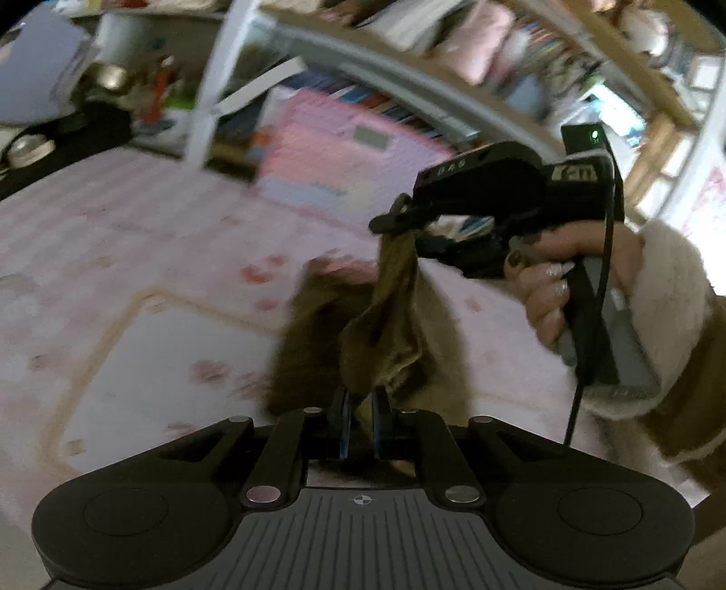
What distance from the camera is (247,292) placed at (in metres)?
0.338

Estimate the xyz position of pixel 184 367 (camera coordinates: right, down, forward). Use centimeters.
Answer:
(-14.3, 4.4, 23.8)

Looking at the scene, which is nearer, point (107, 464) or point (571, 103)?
point (107, 464)

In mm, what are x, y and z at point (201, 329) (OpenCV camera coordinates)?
(-145, 16, 275)

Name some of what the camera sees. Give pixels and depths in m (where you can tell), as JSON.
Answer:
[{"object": "pink printed sheet", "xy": [136, 236], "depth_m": 0.323}, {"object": "olive-green garment", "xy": [386, 336]}]

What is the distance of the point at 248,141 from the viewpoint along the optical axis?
573 mm

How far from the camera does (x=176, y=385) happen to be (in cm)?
22.3

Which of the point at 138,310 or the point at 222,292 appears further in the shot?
the point at 222,292

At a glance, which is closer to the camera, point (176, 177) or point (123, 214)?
point (123, 214)

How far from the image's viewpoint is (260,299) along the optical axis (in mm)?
338

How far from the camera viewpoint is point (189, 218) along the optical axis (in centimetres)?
39.5

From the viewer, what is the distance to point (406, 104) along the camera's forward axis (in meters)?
0.505

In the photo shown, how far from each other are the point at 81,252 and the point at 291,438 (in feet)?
1.157

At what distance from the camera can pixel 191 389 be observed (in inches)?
8.94

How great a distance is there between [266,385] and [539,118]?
0.598 meters

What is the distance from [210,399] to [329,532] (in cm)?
21.2

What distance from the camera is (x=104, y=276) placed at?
0.260 meters

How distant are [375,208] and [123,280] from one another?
415mm
